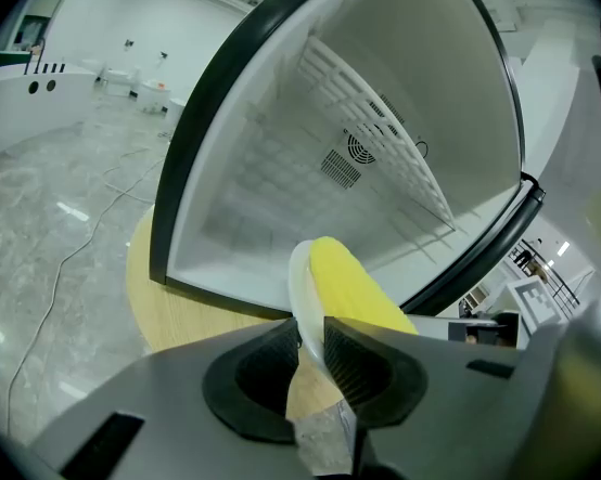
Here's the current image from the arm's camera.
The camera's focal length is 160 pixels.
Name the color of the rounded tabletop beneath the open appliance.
light wood tan
Which sits in front relative to the camera, the spot at 174,137 or the corn at 353,295? Format: JSON
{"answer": "spot at 174,137"}
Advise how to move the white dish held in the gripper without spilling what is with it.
keep a firm grip, move slowly
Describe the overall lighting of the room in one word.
bright
